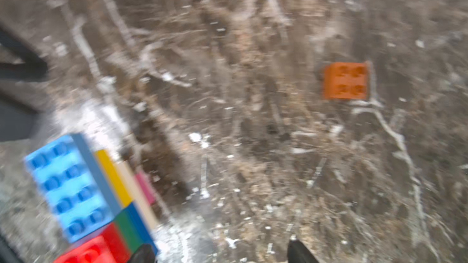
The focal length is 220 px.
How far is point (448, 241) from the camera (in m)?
0.242
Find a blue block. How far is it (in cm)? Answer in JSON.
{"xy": [93, 200], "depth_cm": 14.8}
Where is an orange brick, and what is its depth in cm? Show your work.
Location: (346, 81)
Edge pixels: (346, 62), (346, 99)
Size in the image = 99 - 62 = 37 px
Actual size: about 3.3 cm
Distance = focal length * actual size / size in the image = 220 * 3.3 / 37 = 19.6 cm
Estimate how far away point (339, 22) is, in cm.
22.4
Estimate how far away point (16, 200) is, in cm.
22.4
